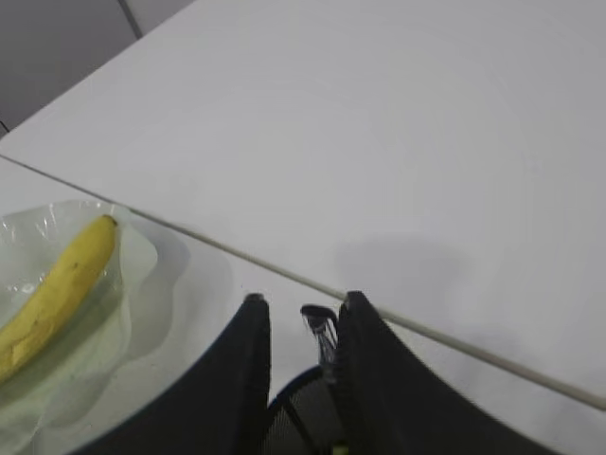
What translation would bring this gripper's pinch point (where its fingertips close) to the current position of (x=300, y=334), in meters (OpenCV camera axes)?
(-0.002, 0.064, 0.214)

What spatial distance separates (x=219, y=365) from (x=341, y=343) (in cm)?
3.6

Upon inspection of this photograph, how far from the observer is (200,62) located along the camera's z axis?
0.683 meters

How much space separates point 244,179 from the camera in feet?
1.544

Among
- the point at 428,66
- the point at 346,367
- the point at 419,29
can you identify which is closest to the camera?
the point at 346,367

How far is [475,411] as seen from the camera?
0.229 ft

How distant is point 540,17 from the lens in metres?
0.575

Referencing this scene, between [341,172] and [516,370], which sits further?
[341,172]

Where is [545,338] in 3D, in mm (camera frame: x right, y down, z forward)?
(153, 82, 298)

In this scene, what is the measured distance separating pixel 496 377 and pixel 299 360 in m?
0.126

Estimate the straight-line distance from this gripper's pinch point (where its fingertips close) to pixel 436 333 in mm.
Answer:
222

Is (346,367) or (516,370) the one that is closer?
(346,367)

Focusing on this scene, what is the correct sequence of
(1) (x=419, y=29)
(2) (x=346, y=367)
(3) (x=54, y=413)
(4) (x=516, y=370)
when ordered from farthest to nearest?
(1) (x=419, y=29) > (3) (x=54, y=413) > (4) (x=516, y=370) > (2) (x=346, y=367)

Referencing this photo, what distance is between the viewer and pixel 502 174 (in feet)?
1.327

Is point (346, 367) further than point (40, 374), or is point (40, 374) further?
point (40, 374)

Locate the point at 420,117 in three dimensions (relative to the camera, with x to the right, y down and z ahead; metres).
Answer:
(0.121, -0.096, 0.485)

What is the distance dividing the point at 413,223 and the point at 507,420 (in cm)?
16.3

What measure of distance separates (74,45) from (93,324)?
1.057 meters

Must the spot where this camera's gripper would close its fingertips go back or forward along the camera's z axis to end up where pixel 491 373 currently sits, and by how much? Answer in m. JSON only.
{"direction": "forward", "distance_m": 0.168}

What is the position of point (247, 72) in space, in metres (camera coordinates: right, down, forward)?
(-0.078, -0.185, 0.630)

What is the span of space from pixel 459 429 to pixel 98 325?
368mm

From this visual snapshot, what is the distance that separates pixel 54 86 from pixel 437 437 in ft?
4.548

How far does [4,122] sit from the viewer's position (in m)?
1.176

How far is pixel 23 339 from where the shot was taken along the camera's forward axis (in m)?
0.339

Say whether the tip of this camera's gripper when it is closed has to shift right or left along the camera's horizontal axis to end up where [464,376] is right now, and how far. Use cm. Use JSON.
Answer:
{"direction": "right", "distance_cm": 10.0}

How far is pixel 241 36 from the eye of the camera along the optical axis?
715mm

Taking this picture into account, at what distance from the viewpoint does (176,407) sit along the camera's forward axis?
0.071 meters
